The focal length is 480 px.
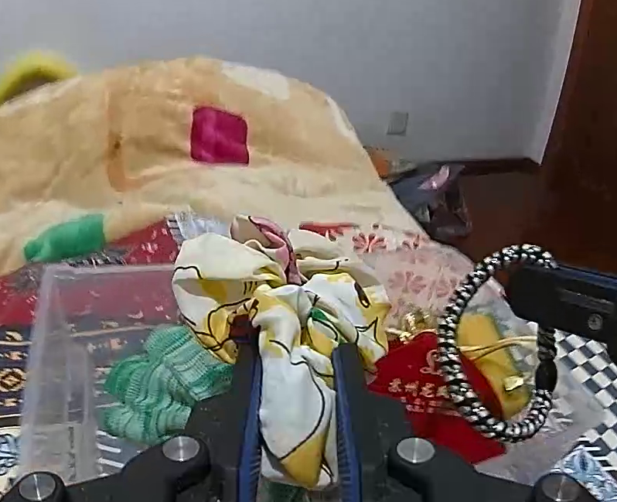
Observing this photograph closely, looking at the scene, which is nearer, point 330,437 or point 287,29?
point 330,437

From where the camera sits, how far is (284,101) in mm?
733

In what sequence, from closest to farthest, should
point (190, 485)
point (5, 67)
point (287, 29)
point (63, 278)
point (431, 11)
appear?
point (190, 485), point (63, 278), point (5, 67), point (287, 29), point (431, 11)

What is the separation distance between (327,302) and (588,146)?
2221 millimetres

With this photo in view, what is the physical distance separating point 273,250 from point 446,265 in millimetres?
410

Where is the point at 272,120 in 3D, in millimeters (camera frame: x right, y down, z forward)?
(-54, -198, 702)

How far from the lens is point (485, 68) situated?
1.819 metres

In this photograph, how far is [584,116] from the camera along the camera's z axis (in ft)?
6.137

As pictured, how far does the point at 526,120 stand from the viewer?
2.091 metres

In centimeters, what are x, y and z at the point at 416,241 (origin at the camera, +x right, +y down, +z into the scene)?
(13.3, -1.1, 57.8)

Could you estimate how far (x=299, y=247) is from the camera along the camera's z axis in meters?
0.156

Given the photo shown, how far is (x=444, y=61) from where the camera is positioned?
1726mm

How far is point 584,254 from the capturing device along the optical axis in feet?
5.604

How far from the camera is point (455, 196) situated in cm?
159.9

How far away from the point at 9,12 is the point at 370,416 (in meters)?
1.465

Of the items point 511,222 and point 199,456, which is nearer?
point 199,456

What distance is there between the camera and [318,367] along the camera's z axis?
0.119 m

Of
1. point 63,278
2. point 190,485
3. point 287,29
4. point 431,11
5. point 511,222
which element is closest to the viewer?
point 190,485

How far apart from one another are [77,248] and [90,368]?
21.3cm

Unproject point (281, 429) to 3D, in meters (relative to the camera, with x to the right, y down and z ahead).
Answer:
(-0.006, 0.041, 0.104)

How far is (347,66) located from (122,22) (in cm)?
78.2

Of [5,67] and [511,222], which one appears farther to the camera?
[511,222]

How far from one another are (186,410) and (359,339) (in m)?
0.083
